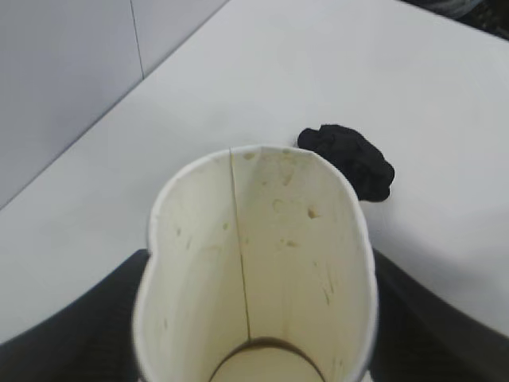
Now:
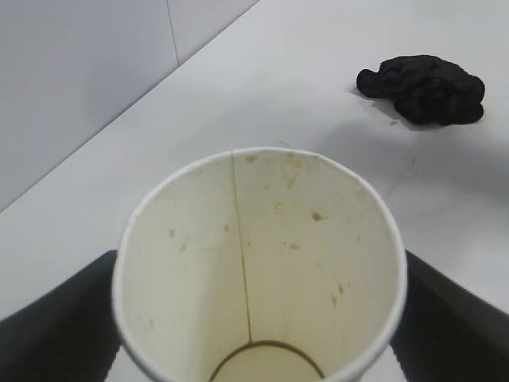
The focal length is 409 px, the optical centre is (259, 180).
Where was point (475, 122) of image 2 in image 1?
[381, 201]
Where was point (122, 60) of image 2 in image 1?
[89, 85]
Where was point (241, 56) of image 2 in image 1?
[204, 77]
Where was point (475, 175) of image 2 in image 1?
hidden
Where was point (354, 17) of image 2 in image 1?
[315, 50]
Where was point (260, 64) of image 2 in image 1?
[220, 93]
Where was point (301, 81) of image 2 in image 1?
[253, 123]
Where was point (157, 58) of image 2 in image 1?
[123, 75]
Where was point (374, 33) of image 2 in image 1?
[328, 77]
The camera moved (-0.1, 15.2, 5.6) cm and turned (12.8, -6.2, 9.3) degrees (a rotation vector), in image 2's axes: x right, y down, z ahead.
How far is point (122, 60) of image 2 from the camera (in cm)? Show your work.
Same point in image 1: (89, 85)
Lens distortion: small
With the camera's turn undone = (89, 85) rotated by (-12.8, 6.2, -9.3) degrees = (136, 203)
Disparity in y = 203 - 60 = 143 px
Pixels from centre = 203 - 180 = 23 px
Depth = (focal length * move down - pixels from centre * move ahead) / disparity = (409 * 15.2 - 23 * 5.6) / 143 = (6216.8 - 128.8) / 143 = 6088 / 143 = 42.6 cm
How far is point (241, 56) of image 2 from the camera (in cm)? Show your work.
Same point in image 1: (204, 77)
Lens distortion: small
With the camera's turn undone = (204, 77) rotated by (-12.8, 6.2, -9.3) degrees = (241, 177)
Disparity in y = 177 - 56 = 121 px
Pixels from centre = 177 - 180 = -3 px
Depth = (focal length * move down - pixels from centre * move ahead) / disparity = (409 * 15.2 - (-3) * 5.6) / 121 = (6216.8 - (-16.8)) / 121 = 6233.6 / 121 = 51.5 cm
